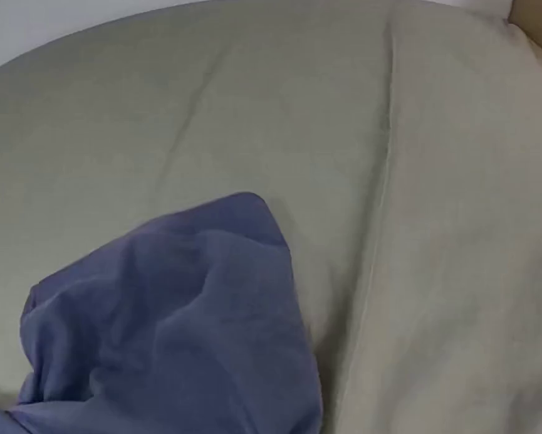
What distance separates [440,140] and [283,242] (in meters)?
0.164

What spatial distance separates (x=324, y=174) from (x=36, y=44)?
863 millimetres

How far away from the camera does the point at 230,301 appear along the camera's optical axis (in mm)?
164

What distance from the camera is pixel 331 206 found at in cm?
22.1

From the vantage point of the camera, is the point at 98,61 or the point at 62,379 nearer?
the point at 62,379

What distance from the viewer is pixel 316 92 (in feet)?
1.060

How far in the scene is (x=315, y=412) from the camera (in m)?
0.134

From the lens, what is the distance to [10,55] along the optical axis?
71.0 centimetres

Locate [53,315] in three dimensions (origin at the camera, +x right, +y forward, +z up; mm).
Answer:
(-118, 164, -47)

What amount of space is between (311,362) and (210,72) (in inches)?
13.01

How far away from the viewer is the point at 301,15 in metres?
0.512

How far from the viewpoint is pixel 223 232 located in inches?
7.71

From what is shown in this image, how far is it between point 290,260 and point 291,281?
0.047 feet

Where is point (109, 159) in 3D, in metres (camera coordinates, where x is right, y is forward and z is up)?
(-0.135, 0.285, 0.054)

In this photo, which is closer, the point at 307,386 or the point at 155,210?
the point at 307,386

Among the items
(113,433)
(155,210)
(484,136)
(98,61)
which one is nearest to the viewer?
(113,433)

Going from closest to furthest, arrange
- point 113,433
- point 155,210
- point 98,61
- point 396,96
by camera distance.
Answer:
1. point 113,433
2. point 155,210
3. point 396,96
4. point 98,61

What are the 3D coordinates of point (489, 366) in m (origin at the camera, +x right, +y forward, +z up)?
(0.110, 0.144, -0.067)

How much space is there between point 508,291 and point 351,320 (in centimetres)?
9.7

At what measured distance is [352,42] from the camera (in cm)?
41.7

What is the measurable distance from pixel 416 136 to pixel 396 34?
0.264 m

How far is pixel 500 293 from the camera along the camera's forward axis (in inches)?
6.76

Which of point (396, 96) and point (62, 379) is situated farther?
point (396, 96)
